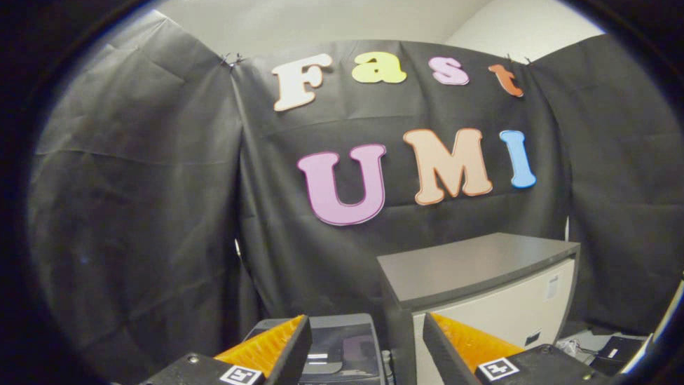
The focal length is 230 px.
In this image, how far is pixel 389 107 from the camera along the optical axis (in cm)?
78.9

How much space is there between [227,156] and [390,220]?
2.053 ft

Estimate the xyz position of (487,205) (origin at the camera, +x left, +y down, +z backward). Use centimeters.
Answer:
(-52.0, 3.9, -70.9)

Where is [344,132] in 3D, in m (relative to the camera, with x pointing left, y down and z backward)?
(-0.004, -0.241, -0.785)

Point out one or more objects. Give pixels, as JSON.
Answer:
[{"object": "taller white cabinet", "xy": [496, 299]}]

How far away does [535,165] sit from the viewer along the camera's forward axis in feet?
2.339

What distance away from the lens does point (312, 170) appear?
30.37 inches

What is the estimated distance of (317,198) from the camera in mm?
758

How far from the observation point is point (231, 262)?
697 mm

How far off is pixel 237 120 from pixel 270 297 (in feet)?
2.546

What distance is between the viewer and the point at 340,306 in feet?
2.297

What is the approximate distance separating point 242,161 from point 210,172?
0.130m

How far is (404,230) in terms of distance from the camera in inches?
28.22

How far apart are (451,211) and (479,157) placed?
10.42 inches

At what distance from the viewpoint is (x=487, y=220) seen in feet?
2.301
